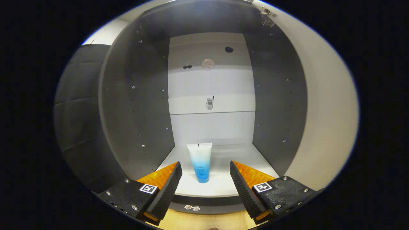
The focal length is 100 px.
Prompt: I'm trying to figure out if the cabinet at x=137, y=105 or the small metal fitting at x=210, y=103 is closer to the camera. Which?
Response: cabinet

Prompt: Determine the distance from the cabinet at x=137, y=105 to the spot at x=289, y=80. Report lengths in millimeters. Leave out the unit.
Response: 351

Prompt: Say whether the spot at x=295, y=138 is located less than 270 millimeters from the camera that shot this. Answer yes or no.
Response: Yes

